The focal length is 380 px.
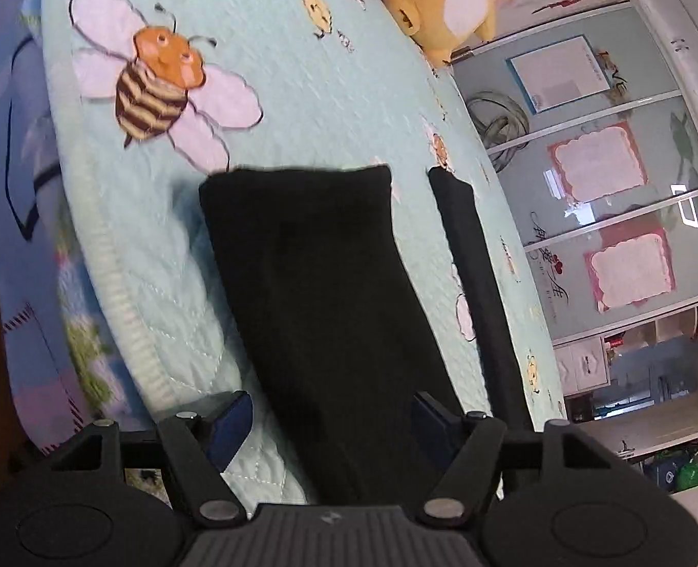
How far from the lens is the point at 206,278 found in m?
0.166

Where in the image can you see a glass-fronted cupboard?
[618, 179]

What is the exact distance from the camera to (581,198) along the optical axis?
2.036 m

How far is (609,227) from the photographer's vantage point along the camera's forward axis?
1.986 metres

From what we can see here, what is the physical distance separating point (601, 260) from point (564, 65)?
1263 millimetres

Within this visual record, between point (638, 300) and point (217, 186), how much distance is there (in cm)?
266.5

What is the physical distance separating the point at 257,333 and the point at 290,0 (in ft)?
1.318

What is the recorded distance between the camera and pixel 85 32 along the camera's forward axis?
0.131m

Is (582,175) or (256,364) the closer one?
(256,364)

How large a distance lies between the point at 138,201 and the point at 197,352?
0.233 feet

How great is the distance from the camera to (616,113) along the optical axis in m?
1.779

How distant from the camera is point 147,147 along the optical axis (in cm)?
15.5

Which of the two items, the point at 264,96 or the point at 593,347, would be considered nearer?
the point at 264,96

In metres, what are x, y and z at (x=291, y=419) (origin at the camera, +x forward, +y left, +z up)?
(0.171, 0.027, -0.064)

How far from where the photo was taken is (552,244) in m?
2.193

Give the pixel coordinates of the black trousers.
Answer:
(326,318)

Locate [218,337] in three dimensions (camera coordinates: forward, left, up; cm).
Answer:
(16.1, 5.7, -2.3)

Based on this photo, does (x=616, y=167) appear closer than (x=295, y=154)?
No

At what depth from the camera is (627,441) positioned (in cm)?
214.7
